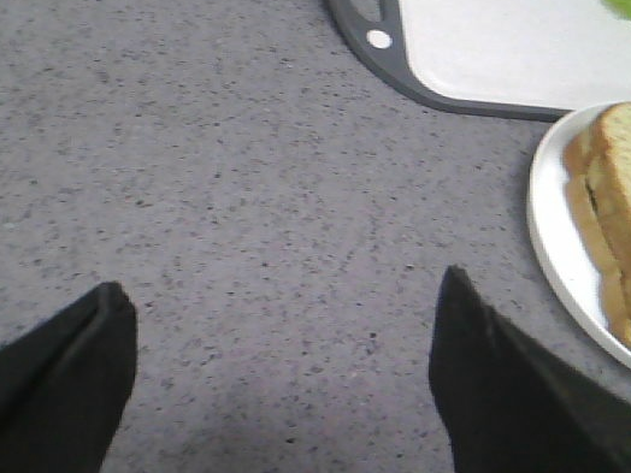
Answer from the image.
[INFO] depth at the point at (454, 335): 0.114 meters
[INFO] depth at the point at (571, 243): 0.322 meters
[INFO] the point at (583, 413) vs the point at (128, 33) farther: the point at (128, 33)
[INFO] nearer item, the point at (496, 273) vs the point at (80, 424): the point at (80, 424)
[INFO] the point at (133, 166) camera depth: 0.291 meters
